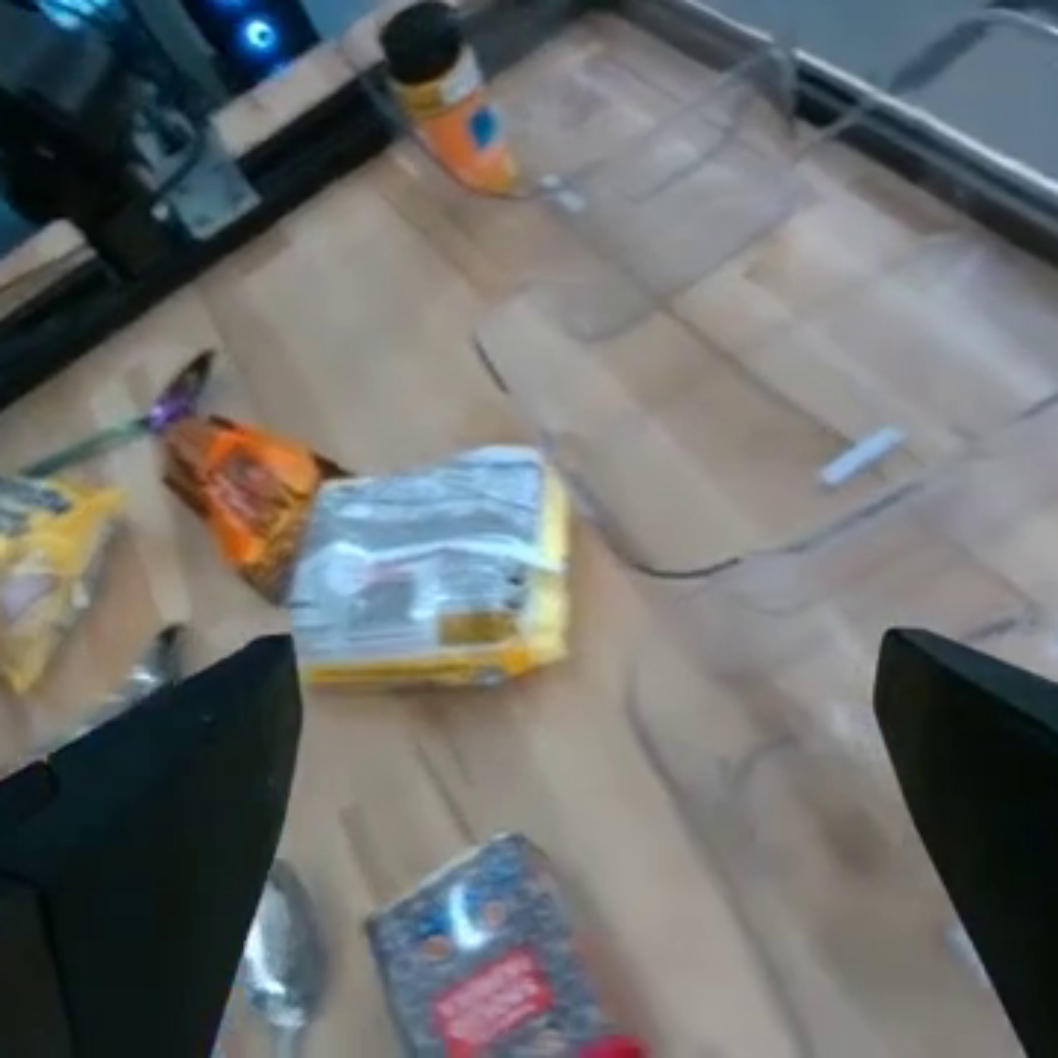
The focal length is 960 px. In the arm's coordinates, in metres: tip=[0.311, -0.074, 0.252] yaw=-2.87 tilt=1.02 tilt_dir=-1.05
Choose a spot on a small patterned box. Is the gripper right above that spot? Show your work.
Small patterned box: pixel (477, 944)
Where the gripper would land: (852, 1011)
Offset right in the image: about -0.112 m
Offset up in the image: about 0.020 m
Image right, in the arm's axes = (cos(yaw), sin(yaw)) = (cos(-2.87), sin(-2.87)) = (-0.963, -0.268)
Image up, in the arm's axes = (-sin(yaw), cos(yaw)) = (0.268, -0.963)
Move = offset right * image right + offset up * image up = -0.112 * (-0.963, -0.268) + 0.020 * (0.268, -0.963) = (0.113, 0.011) m
Target = tip + move = (0.311, -0.074) + (0.113, 0.011) = (0.424, -0.063) m
Distance to move = sqrt(0.113^2 + 0.011^2) = 0.114 m
Lined up (within 0.02 m)? 0.114 >= 0.02, so no
